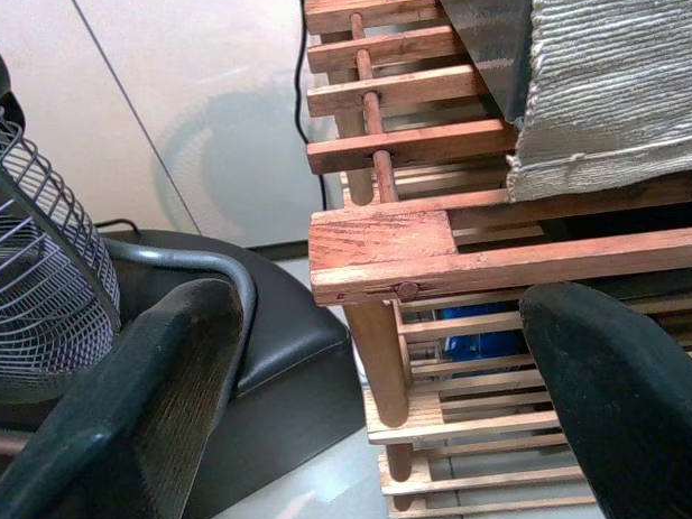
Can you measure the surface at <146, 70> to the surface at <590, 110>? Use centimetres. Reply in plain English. A string stretched from the surface at <146, 70> to the surface at <590, 110> would measure 63.7 centimetres.
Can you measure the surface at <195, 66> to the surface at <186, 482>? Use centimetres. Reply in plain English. A string stretched from the surface at <195, 66> to the surface at <186, 482> would measure 64.1 centimetres.
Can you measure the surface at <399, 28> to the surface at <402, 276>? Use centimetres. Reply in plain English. A string stretched from the surface at <399, 28> to the surface at <402, 276> would measure 23.1 centimetres.
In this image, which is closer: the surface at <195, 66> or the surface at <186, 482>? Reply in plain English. Checking the surface at <195, 66> against the surface at <186, 482>, the one with less depth is the surface at <186, 482>.
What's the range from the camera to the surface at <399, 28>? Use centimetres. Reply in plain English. The surface at <399, 28> lies at roughly 32.4 centimetres from the camera.
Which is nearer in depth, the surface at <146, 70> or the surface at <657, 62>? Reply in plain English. Comparing the surface at <146, 70> with the surface at <657, 62>, the nearer to the camera is the surface at <657, 62>.
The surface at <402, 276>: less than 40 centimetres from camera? yep
